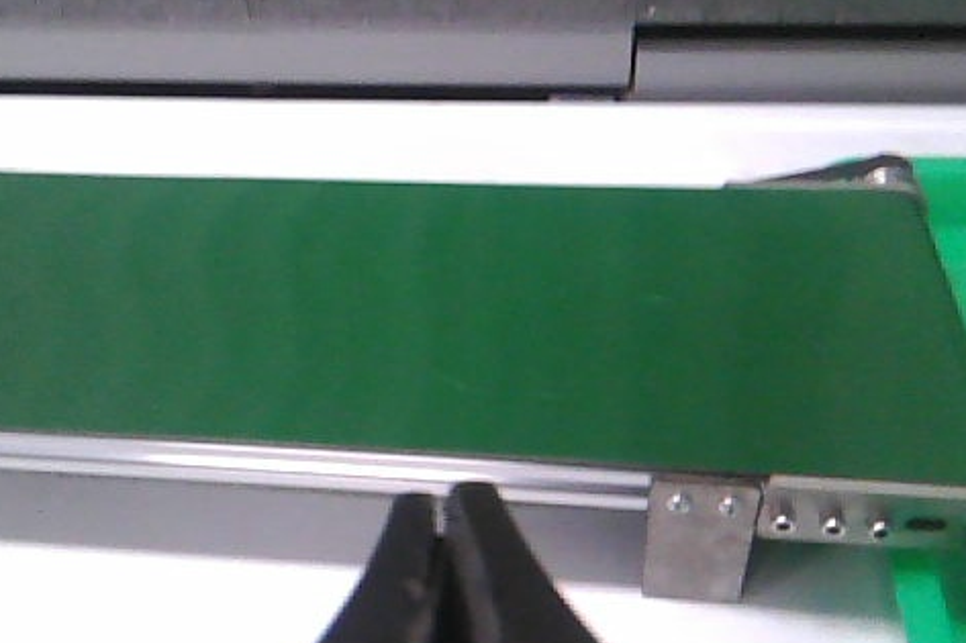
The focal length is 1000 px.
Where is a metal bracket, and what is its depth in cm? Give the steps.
Position in the image: (699, 513)
Endpoints: (648, 533), (752, 540)
Size in the image = sqrt((752 - 648)^2 + (540 - 533)^2) = 104 px
Actual size: about 3.3 cm
Depth = focal length * actual size / size in the image = 1000 * 3.3 / 104 = 31.7 cm
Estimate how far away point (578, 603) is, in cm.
36.1
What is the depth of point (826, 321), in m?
0.357
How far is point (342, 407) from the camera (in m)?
0.341
